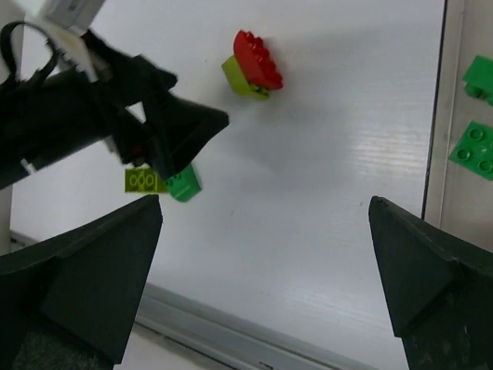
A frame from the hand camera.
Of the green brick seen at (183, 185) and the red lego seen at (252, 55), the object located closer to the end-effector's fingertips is the red lego.
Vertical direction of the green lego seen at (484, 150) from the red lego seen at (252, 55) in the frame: down
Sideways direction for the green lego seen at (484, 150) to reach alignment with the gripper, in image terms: left.
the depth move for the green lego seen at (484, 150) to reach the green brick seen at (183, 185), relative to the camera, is farther
